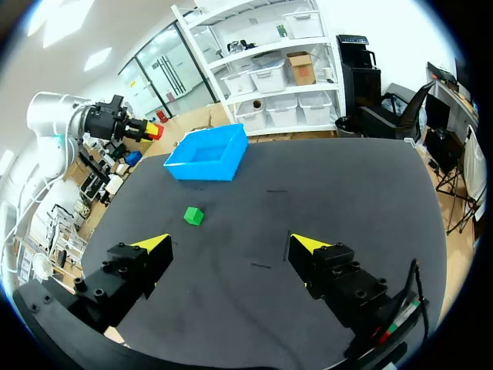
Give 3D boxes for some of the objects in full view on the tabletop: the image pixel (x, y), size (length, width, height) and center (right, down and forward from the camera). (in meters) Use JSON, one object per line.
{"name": "green cube", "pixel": [193, 216], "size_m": [0.035, 0.032, 0.027], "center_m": [-0.117, 0.074, 0.355]}

